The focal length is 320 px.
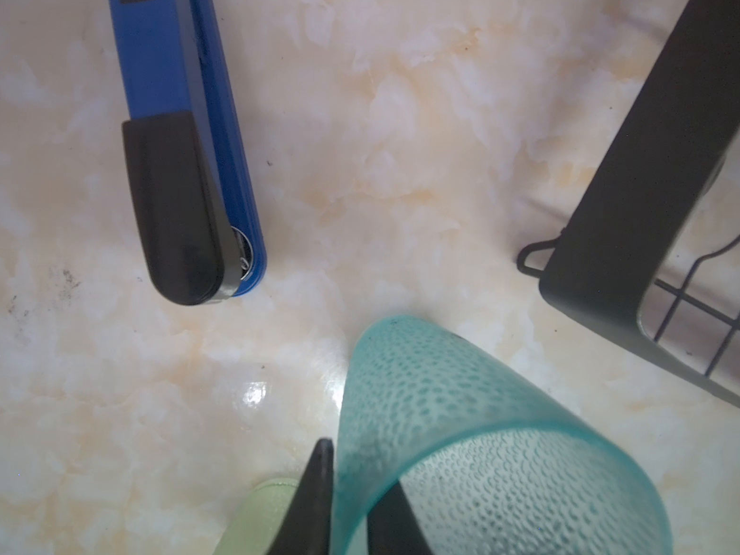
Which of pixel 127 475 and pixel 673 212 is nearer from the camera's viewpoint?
pixel 673 212

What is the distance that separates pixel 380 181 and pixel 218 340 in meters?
0.12

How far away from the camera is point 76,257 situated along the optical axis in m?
0.15

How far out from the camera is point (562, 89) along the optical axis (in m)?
0.17

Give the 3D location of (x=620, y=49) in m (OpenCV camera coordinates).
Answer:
(0.127, -0.109, 0.172)

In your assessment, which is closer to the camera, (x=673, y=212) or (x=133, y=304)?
(x=673, y=212)

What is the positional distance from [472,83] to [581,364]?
0.531ft

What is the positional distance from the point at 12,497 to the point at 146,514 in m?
0.08

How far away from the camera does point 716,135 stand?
0.11 m

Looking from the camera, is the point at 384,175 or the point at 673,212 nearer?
the point at 673,212

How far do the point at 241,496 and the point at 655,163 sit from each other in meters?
0.25

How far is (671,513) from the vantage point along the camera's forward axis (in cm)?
22.4

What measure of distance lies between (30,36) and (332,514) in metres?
0.23

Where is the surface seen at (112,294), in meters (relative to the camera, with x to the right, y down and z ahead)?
(-0.138, 0.008, 0.160)

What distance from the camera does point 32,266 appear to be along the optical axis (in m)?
0.15

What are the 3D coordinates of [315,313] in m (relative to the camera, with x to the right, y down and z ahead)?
(-0.031, 0.019, 0.175)

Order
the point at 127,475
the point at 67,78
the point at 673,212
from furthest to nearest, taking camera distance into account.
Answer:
the point at 127,475 → the point at 67,78 → the point at 673,212

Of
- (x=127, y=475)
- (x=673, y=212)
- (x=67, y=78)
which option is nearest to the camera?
(x=673, y=212)

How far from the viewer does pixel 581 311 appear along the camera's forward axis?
0.454 ft

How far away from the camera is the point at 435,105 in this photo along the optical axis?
0.542 ft

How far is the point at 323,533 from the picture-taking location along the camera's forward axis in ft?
0.21

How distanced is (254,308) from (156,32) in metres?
0.12

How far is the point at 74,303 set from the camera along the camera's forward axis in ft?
0.52
